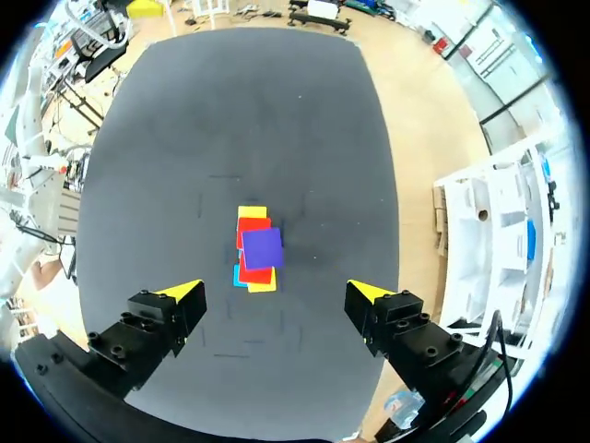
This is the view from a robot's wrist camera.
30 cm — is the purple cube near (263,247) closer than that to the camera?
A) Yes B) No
A
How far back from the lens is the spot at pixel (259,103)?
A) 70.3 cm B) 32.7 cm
B
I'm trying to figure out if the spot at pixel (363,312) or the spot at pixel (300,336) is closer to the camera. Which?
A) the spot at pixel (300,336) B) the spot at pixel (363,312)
B
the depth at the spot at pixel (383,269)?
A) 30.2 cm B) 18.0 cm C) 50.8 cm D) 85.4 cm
A
